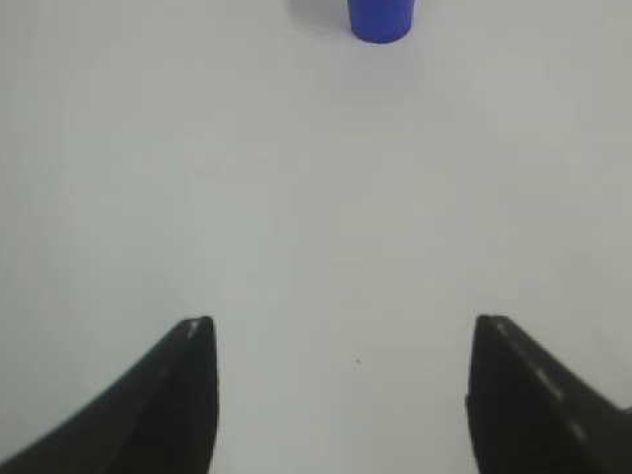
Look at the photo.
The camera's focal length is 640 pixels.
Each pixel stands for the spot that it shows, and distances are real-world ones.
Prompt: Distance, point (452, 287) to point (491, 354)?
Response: 27.8 cm

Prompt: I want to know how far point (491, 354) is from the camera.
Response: 10.7 cm

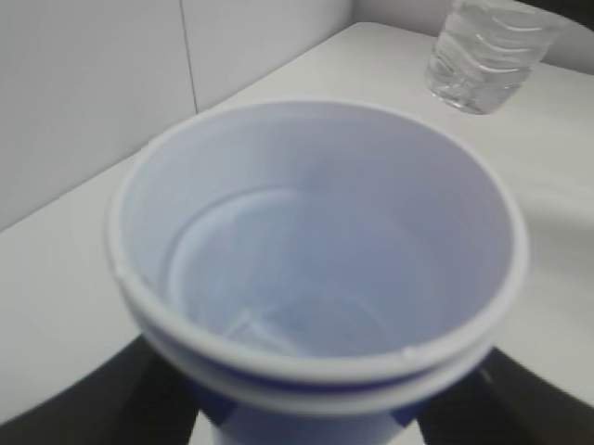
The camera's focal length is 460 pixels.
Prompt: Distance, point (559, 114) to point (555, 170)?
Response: 12.2 cm

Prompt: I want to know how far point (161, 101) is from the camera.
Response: 43.9 cm

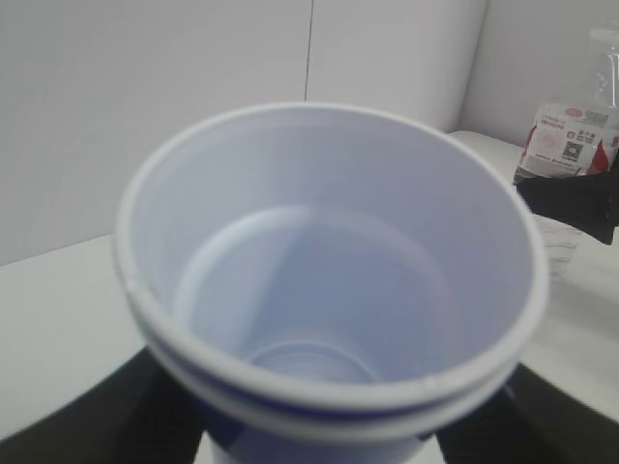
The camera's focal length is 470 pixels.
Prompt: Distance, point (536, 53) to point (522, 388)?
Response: 77.0 cm

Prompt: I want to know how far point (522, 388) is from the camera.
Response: 7.6 cm

